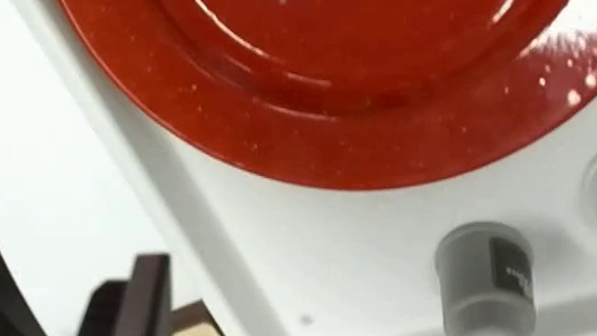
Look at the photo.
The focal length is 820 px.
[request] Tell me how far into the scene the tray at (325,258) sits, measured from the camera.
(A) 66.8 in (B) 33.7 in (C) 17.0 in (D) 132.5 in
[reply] C
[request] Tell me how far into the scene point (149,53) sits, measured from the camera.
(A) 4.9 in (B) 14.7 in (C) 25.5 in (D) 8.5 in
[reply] B
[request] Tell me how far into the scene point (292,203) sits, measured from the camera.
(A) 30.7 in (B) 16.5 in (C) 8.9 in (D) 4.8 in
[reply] B
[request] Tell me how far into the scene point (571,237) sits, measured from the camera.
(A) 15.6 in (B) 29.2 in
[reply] A
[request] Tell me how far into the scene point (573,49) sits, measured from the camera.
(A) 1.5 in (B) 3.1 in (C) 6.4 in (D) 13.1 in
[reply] D
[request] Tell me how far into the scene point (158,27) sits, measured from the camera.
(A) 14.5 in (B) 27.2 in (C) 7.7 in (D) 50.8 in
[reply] A
